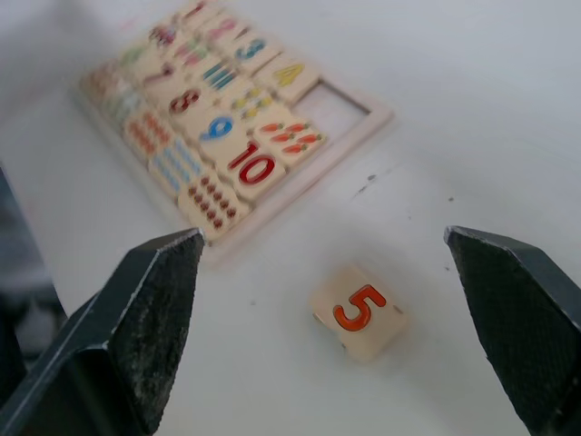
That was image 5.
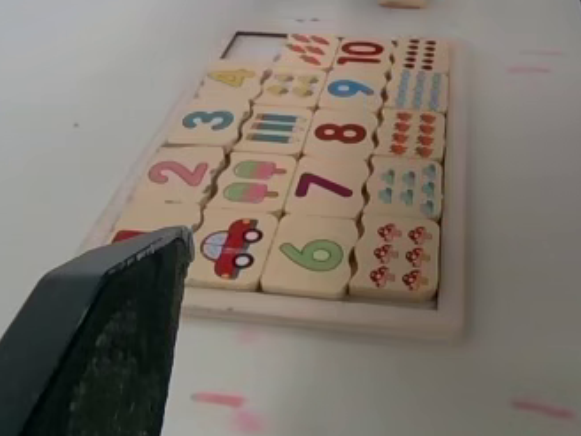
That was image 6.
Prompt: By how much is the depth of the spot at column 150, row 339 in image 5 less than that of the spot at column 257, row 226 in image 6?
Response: 0.181 metres.

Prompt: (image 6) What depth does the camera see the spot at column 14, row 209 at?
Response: 0.263 metres.

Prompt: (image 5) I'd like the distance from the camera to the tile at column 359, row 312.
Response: 0.150 metres.

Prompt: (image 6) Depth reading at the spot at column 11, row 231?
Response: 0.255 metres.

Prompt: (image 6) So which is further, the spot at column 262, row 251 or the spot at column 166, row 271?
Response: The spot at column 262, row 251.

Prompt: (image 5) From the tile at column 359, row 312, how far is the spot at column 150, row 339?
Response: 0.101 metres.

